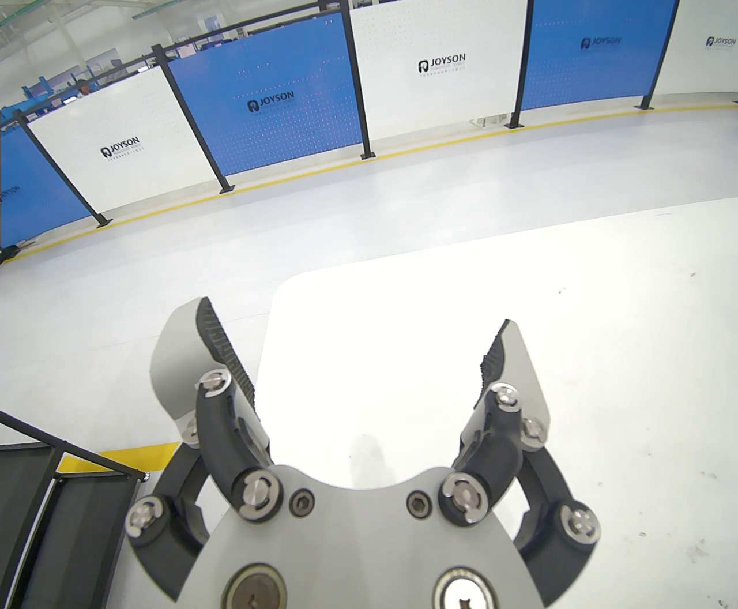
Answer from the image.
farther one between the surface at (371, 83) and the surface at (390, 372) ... The surface at (371, 83).
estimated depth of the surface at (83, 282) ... 2.06 m.
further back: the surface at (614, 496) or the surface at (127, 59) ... The surface at (127, 59).
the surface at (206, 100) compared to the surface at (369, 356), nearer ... The surface at (369, 356).
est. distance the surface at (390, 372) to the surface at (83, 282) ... 2.86 m.
